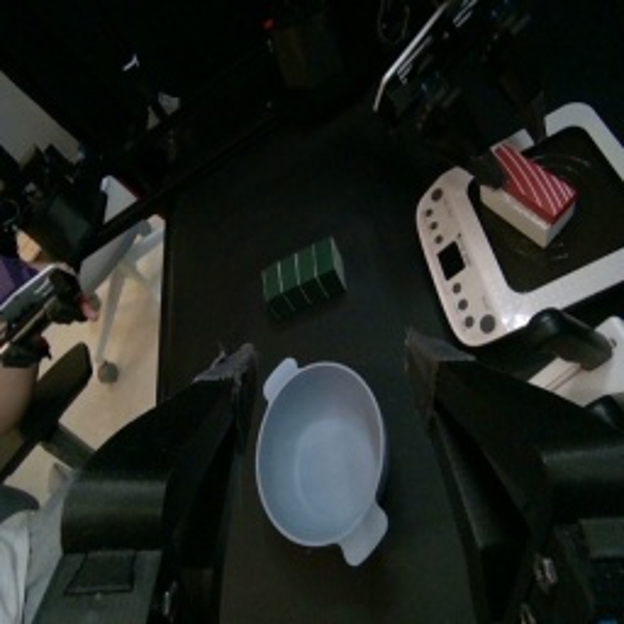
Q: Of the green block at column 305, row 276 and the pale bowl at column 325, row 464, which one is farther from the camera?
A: The green block.
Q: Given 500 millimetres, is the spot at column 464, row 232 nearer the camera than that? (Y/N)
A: Y.
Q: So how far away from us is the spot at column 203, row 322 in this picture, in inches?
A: 20.7 inches.
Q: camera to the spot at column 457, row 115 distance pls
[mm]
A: 317 millimetres.
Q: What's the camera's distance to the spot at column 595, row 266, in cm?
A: 32.4 centimetres.
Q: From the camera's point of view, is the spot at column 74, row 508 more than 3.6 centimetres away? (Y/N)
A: Y.
